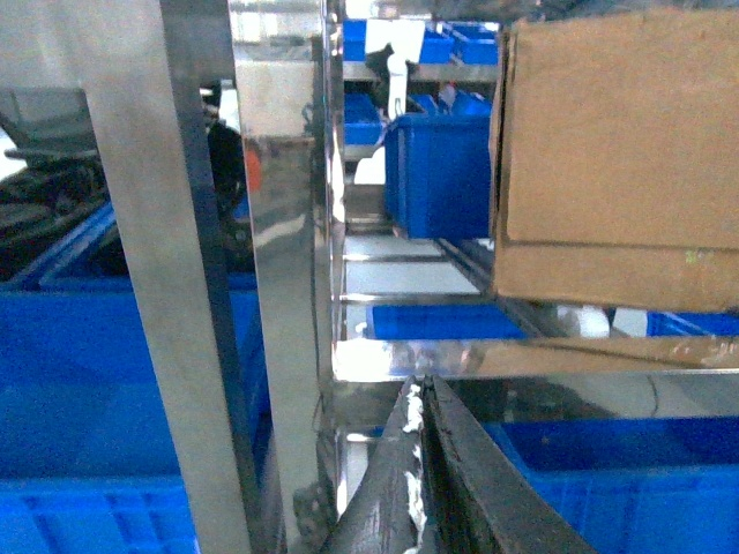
Find which of the point at (378, 533) and the point at (564, 331) lies farther from the camera. Use a full sentence.
Answer: Of the point at (378, 533) and the point at (564, 331), the one with the larger depth is the point at (564, 331).
How far apart, point to point, are the box seen at (624, 151) and the point at (378, 533)? I need it in mm. Use a full sentence.
Answer: The box seen at (624, 151) and the point at (378, 533) are 340 millimetres apart.
whats closer to the camera the point at (486, 498) or the point at (579, 207)
Use a full sentence.
Answer: Looking at the point at (486, 498) and the point at (579, 207), the camera sits closer to the point at (486, 498).
Is the point at (71, 518) nearer than 190 millimetres to the camera or not? Write 1 for yes and 0 for no.
Answer: 0
Range to the box seen at (624, 151)? I need it in mm. Use a full sentence.
Answer: The z-distance from the camera to the box seen at (624, 151) is 327 millimetres.
How far from the point at (493, 132) is the point at (564, 302)? I need it in mm. Use a full sentence.
Answer: The point at (564, 302) and the point at (493, 132) are 146 millimetres apart.
Give the depth of the point at (493, 132) relative to the camera. I need it in mm. Use a full sentence.
Answer: The point at (493, 132) lies at roughly 361 millimetres from the camera.
